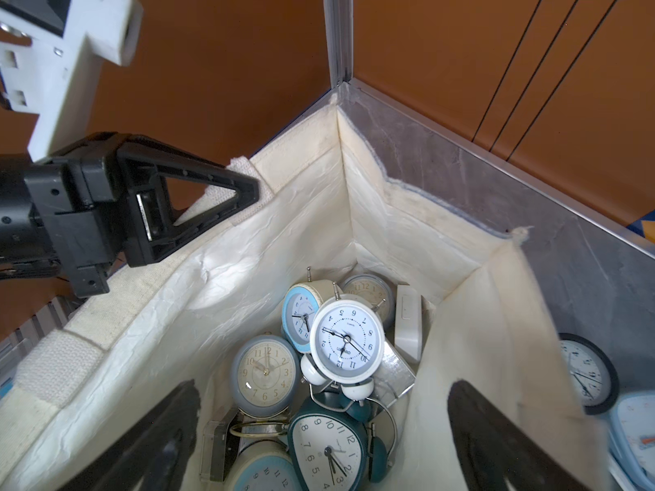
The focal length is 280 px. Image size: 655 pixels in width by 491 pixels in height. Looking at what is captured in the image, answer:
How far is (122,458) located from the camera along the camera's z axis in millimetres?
64

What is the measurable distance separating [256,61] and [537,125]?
498mm

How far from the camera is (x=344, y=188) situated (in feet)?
0.872

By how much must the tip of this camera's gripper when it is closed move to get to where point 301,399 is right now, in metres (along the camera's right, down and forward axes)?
(-0.031, 0.125, 0.242)

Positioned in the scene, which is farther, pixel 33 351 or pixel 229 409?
pixel 229 409

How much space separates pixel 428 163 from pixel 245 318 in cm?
41.9

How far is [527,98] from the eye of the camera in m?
0.437

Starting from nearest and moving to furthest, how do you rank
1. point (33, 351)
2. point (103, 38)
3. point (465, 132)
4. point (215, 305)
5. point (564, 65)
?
point (103, 38)
point (33, 351)
point (215, 305)
point (564, 65)
point (465, 132)

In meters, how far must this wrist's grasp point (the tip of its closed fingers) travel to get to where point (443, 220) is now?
0.130

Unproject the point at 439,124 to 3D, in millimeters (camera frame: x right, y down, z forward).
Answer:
(237, -242, 585)

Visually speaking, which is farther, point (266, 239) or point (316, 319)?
point (316, 319)

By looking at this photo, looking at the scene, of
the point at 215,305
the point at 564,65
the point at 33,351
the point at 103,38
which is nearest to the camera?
the point at 103,38

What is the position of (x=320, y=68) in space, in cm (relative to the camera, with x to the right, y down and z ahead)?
(-1.7, -38.1, 62.9)

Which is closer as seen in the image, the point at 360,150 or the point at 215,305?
the point at 360,150

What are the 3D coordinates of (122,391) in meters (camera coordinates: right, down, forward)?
(-0.154, 0.102, 0.206)

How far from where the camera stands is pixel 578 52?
1.188 feet

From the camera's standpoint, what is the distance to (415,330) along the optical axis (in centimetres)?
33.6

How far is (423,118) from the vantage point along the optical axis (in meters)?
0.573

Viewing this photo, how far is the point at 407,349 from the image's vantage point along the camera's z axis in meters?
0.337

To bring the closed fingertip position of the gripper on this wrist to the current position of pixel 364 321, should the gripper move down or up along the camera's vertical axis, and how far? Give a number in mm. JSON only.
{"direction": "down", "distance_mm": 25}

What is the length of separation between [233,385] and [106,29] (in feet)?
1.050

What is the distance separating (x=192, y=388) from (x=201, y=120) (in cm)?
50.4

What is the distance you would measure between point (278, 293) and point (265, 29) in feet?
1.444

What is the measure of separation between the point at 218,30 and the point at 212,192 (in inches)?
14.88

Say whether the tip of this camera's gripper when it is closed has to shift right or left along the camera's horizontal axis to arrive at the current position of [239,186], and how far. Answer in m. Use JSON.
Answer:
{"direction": "left", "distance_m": 0.062}

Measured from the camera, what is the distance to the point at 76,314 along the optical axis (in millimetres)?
188

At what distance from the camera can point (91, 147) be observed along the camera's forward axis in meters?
0.142
